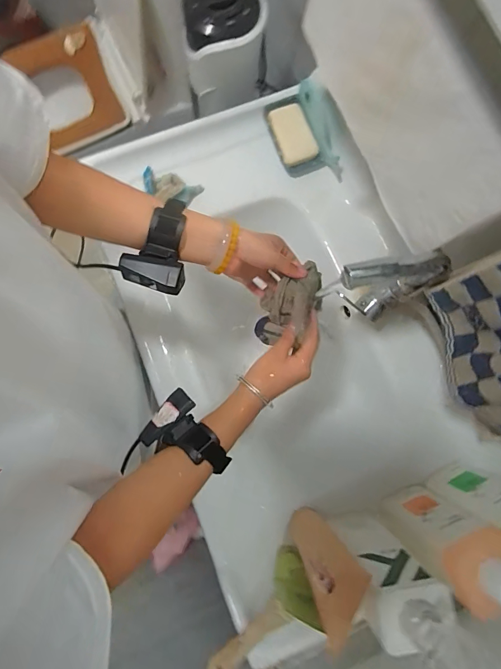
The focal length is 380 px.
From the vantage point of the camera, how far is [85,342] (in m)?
0.385

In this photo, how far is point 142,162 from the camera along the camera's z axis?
628mm

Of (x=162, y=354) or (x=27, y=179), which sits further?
(x=162, y=354)

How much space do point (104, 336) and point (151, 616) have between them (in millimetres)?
653

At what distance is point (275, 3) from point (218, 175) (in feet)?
1.276

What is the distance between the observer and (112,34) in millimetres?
1087

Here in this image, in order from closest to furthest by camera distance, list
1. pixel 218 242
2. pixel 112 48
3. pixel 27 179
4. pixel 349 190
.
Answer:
pixel 27 179 < pixel 218 242 < pixel 349 190 < pixel 112 48

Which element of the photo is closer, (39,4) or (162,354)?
(162,354)

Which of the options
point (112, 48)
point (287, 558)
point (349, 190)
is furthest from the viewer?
point (112, 48)

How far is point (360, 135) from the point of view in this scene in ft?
1.572

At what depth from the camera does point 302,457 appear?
2.149ft

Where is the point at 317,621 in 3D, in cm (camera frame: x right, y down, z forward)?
(7.0, 30.0, 42.6)

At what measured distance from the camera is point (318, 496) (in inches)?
24.20

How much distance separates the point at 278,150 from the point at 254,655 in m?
0.760

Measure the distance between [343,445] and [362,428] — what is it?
0.043 meters

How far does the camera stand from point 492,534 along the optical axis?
0.425 m

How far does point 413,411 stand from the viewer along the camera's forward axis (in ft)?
2.092

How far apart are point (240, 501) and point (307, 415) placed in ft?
0.597

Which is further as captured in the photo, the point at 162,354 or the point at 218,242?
the point at 162,354

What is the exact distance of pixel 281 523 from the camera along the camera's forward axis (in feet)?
1.942

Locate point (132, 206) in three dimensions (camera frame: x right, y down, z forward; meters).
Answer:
(-0.127, -0.139, 0.396)

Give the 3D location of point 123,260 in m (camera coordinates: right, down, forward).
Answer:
(-0.138, -0.081, 0.404)

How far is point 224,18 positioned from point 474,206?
0.500m
